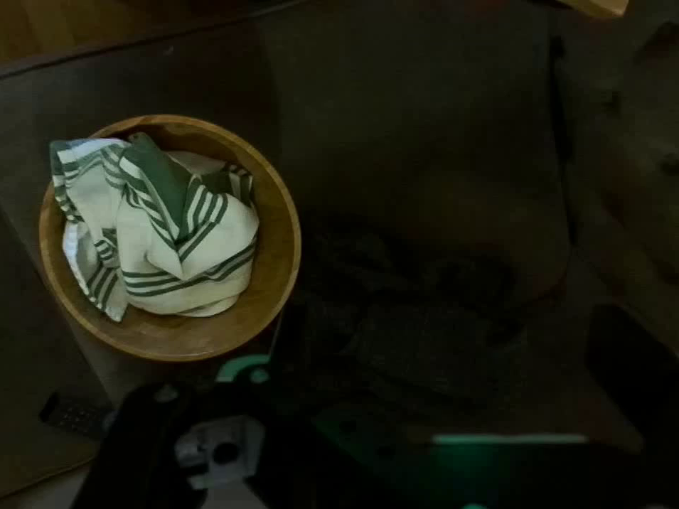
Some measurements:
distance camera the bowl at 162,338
approximately 66.0 cm
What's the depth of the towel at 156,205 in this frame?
approximately 58.0 cm
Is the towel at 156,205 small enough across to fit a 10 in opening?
yes
